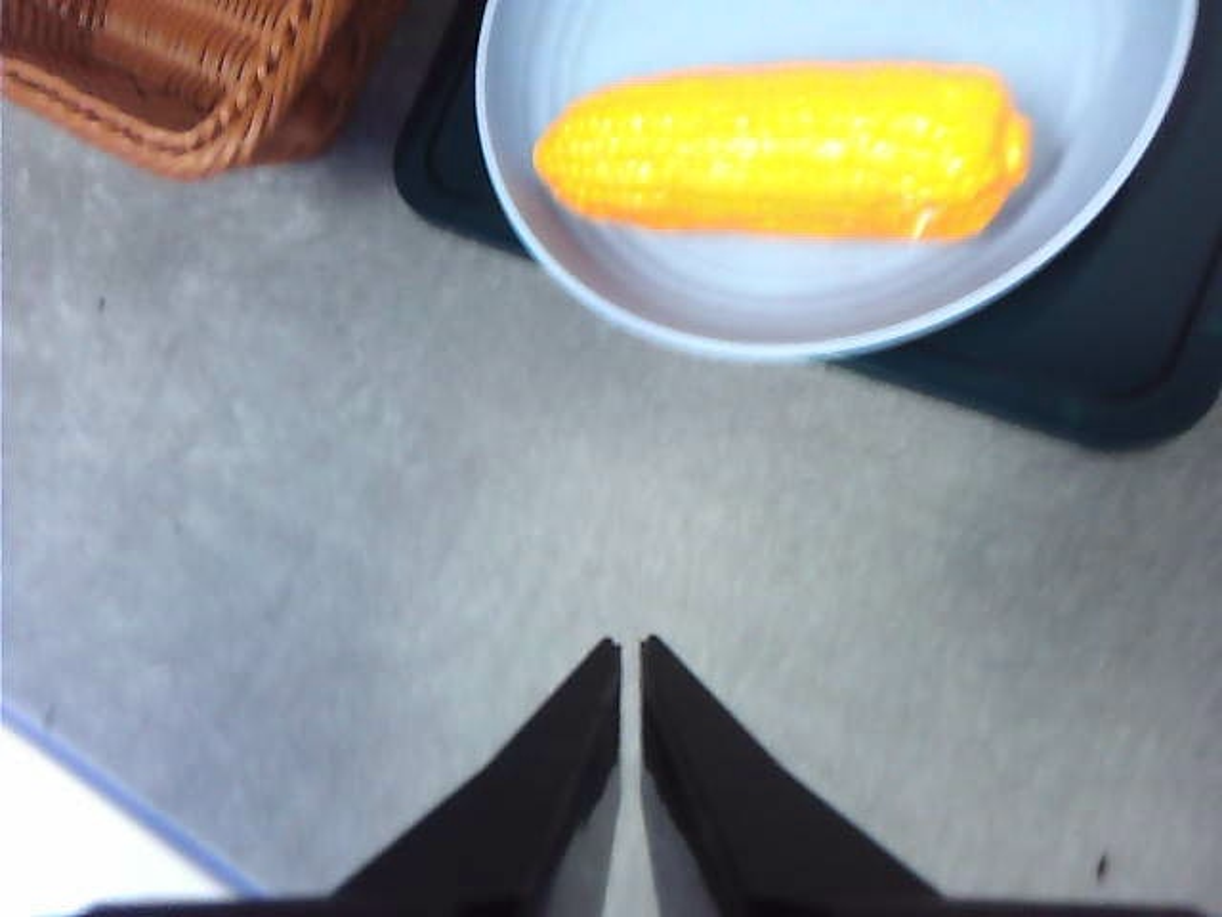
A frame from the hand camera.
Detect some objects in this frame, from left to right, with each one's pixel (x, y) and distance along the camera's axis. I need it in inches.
brown wicker basket: [176, 88], 13.4 in
yellow corn cob: [835, 149], 8.5 in
light gray bowl: [1096, 79], 9.2 in
black tray: [1117, 342], 9.1 in

